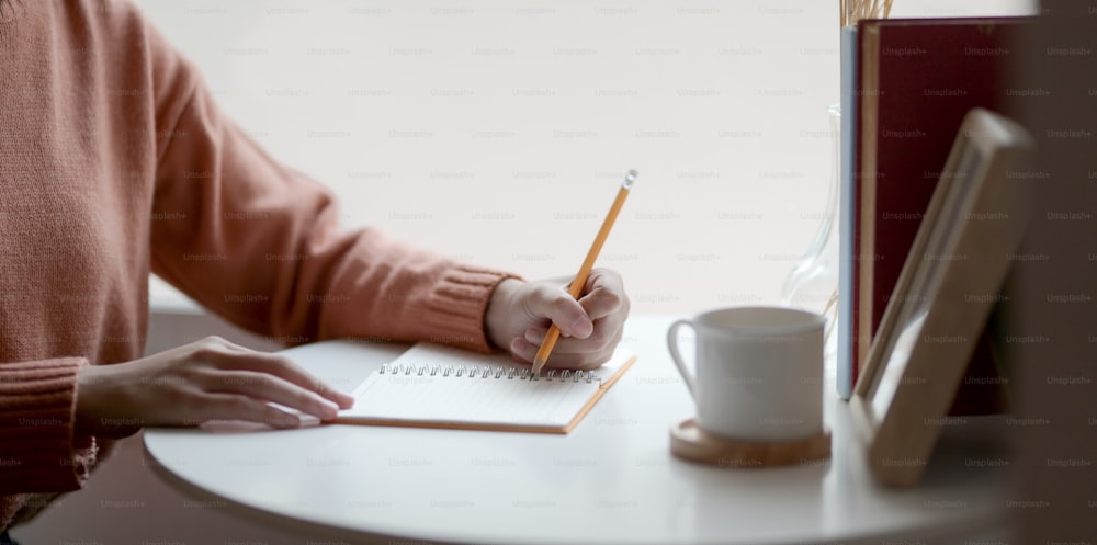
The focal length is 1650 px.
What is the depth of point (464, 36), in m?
1.589
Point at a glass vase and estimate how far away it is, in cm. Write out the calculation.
Location: (821, 256)
Endpoints: (827, 365), (836, 104)
Size in pixels = sqrt((836 - 827)^2 + (365 - 104)^2) = 261 px
Real size: about 19.6 cm
Depth = focal length * real size / size in pixels = 1650 * 19.6 / 261 = 123.9 cm
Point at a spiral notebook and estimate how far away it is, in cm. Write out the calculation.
Location: (478, 392)
Endpoints: (353, 394), (630, 365)
Size in pixels = sqrt((630 - 353)^2 + (394 - 365)^2) = 279 px
Real size: about 19.4 cm
Depth = focal length * real size / size in pixels = 1650 * 19.4 / 279 = 114.7 cm
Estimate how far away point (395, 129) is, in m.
1.634
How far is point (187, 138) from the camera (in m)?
1.441
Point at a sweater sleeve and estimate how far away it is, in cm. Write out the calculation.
Location: (287, 240)
Endpoints: (159, 155), (488, 349)
Size in pixels = sqrt((488 - 159)^2 + (349 - 155)^2) = 382 px
Real size: about 33.3 cm
Depth = focal length * real size / size in pixels = 1650 * 33.3 / 382 = 143.8 cm
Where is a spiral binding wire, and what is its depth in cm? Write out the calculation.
Location: (485, 372)
Endpoints: (380, 370), (601, 381)
Size in pixels = sqrt((601 - 380)^2 + (381 - 370)^2) = 221 px
Real size: about 16.2 cm
Depth = focal length * real size / size in pixels = 1650 * 16.2 / 221 = 121.0 cm
